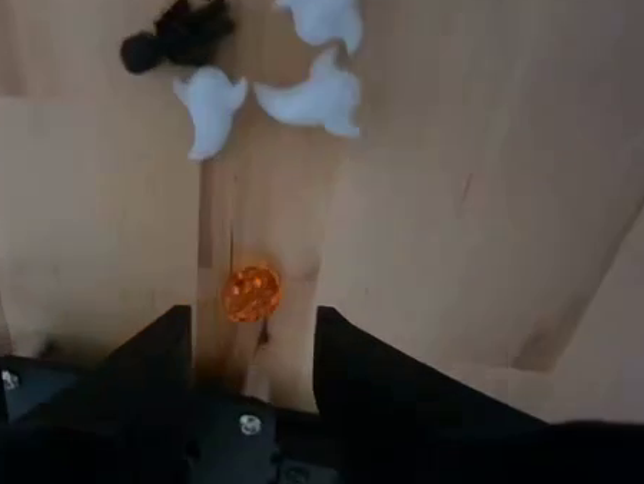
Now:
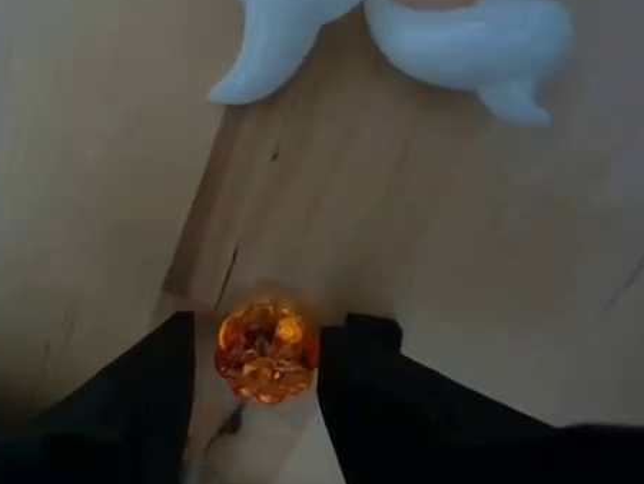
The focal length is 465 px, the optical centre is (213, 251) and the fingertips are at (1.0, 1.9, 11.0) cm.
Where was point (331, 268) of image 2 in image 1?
[284, 233]
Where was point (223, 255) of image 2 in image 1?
[225, 239]
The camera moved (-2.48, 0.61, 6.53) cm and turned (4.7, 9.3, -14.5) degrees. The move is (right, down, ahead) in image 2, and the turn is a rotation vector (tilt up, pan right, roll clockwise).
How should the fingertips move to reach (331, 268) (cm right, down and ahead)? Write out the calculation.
Match in image 1: (284, 233)
Lens distortion: small
With the camera's turn undone = (284, 233) rotated by (-4.7, -9.3, 14.5) degrees = (206, 280)
Disparity in x = 206 − 331 = -125 px
Pixels from centre = 206 − 213 = -7 px
Depth = (focal length × move right − pixels from centre × move ahead) / disparity = (465 × (-2.48) − (-7) × 6.53) / (-125) = (-1153.2 − (-45.71)) / (-125) = -1107.49 / (-125) = 8.9 cm
Right of the camera = (x − centre x) × depth / focal length = (331 − 213) × 8.9 / 465 = 2.3 cm
Down from the camera = (y − centre y) × depth / focal length = (268 − 251) × 8.9 / 465 = 0.3 cm
Offset = (right, down, depth) − fingertips = (2.3, 0.3, 8.9) − (1.0, 1.9, 11.0) = (1.3, -1.6, -2.1) cm
Between the fingers? no
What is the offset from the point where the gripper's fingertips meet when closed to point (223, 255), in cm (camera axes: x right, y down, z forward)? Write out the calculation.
Match in image 1: (225, 239)
Lens distortion: small
With the camera's turn undone = (225, 239) rotated by (-4.7, -9.3, 14.5) degrees = (148, 271)
Disparity in x = 148 − 223 = -75 px
Pixels from centre = 148 − 213 = -65 px
Depth = (focal length × move right − pixels from centre × move ahead) / disparity = (465 × (-2.48) − (-65) × 6.53) / (-75) = (-1153.2 − (-424.45)) / (-75) = -728.75 / (-75) = 9.7 cm
Right of the camera = (x − centre x) × depth / focal length = (223 − 213) × 9.7 / 465 = 0.2 cm
Down from the camera = (y − centre y) × depth / focal length = (255 − 251) × 9.7 / 465 = 0.1 cm
Offset = (right, down, depth) − fingertips = (0.2, 0.1, 9.7) − (1.0, 1.9, 11.0) = (-0.8, -1.8, -1.3) cm
Between the fingers? no
